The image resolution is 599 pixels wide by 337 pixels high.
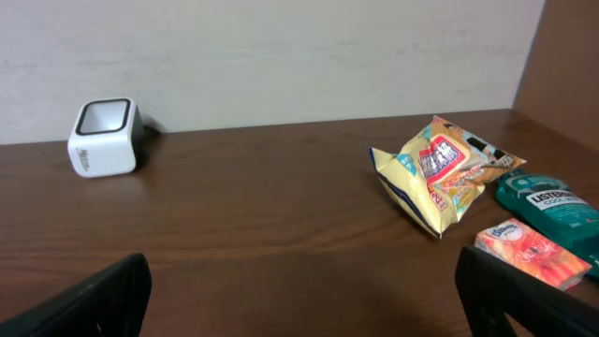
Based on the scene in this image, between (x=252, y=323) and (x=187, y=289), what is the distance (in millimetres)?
73

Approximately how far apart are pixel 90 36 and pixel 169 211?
34.4 cm

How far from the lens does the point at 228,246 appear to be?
1.068 feet

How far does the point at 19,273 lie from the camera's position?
1.005 feet

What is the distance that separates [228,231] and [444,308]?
0.226 m

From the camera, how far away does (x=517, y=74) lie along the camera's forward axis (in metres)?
0.611

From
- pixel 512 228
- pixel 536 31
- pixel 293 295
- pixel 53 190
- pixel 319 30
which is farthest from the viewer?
pixel 536 31

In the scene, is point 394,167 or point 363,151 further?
point 363,151

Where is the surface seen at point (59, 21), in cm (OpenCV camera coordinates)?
(-38.0, -23.4, 48.2)

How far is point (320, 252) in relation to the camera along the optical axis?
0.314 m

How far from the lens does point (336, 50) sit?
21.42 inches

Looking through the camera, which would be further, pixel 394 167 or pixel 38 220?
pixel 38 220

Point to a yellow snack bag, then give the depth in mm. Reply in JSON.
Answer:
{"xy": [440, 170], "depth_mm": 384}

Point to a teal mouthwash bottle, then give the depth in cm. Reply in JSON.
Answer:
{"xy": [552, 205], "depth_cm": 32.3}

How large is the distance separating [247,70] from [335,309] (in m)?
0.428

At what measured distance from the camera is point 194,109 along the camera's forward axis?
57.1 cm

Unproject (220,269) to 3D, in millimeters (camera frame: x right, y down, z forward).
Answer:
(-76, 101, 301)

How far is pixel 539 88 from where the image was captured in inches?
22.78

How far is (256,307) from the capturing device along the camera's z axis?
263 mm

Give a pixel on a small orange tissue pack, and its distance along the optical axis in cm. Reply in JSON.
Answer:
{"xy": [533, 252], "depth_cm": 27.7}
